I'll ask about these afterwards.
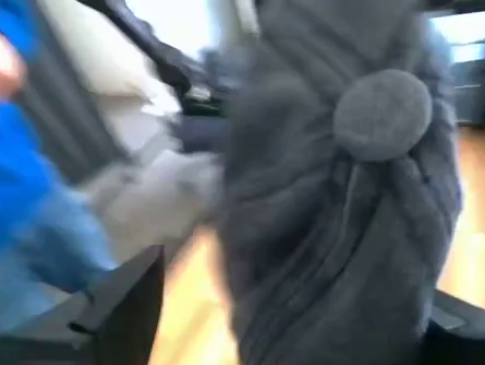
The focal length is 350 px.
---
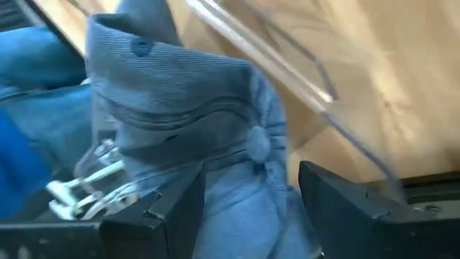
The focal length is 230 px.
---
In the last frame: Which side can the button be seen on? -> Left
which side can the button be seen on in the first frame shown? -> Right
